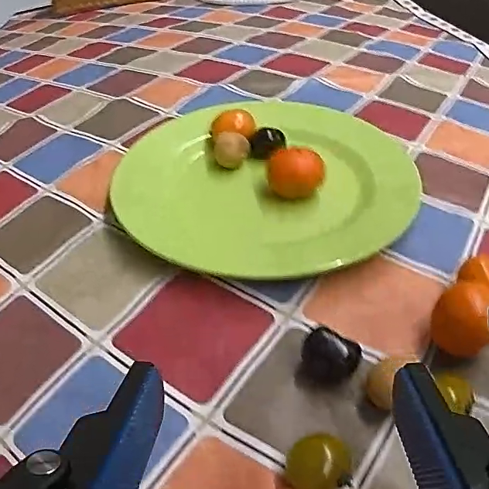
Measure how far the tan round fruit at <229, 145> and the green plate at <207, 218> are from each other. Round it. Don't use digits. -> seven centimetres
open gripper how much for the dark round fruit at <328, 358>? Round it. Don't use digits. -> three centimetres
What distance separates the tan round fruit at <229, 145> from the camera? Round it. Don't use digits. -> thirty-four centimetres
